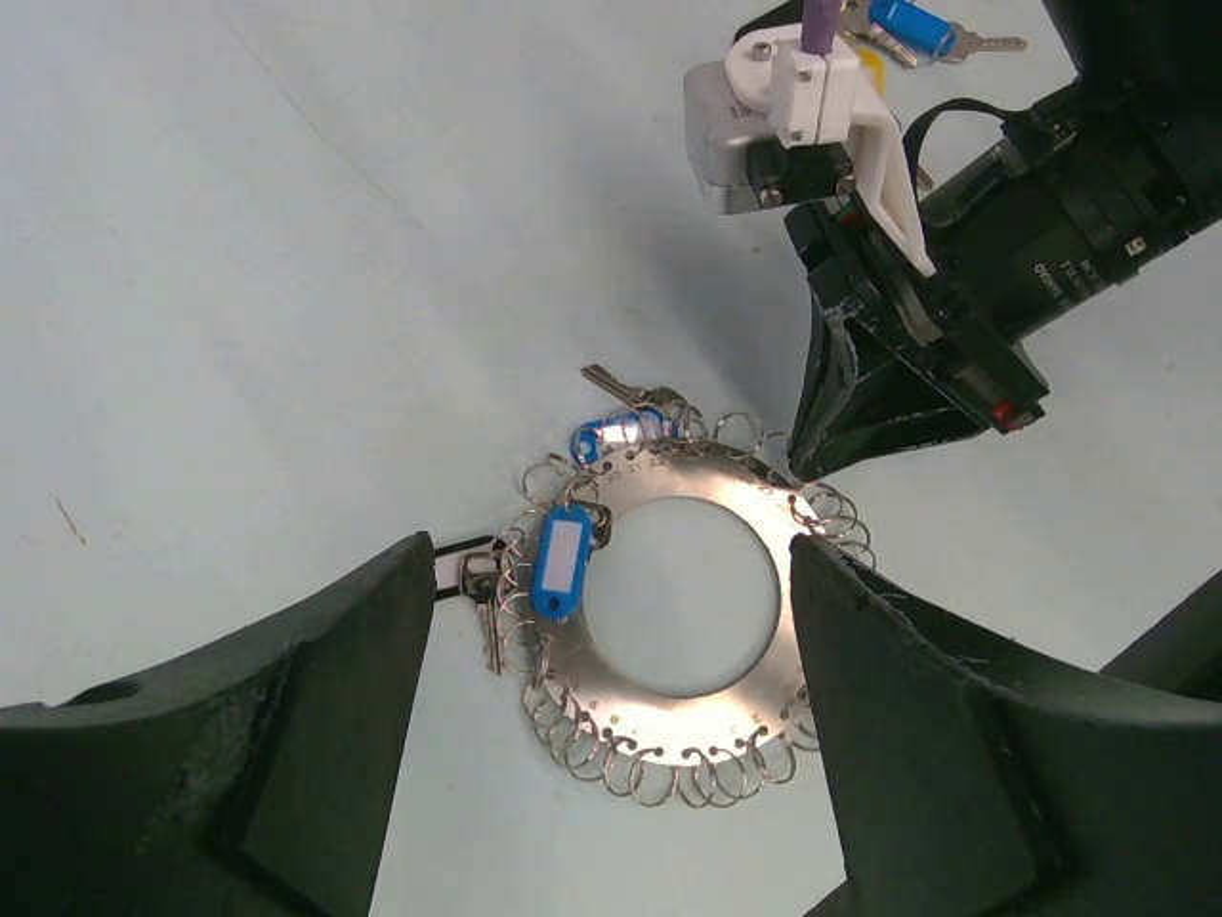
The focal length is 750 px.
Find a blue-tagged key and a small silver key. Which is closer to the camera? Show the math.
Blue-tagged key: at (566, 543), depth: about 31.2 cm
Small silver key: at (969, 42), depth: about 39.0 cm
Compare the depths: 31.2 < 39.0
Answer: blue-tagged key
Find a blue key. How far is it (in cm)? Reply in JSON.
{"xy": [927, 33], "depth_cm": 38.0}
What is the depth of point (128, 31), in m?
0.37
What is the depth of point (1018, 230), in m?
0.22
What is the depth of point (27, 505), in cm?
31.7
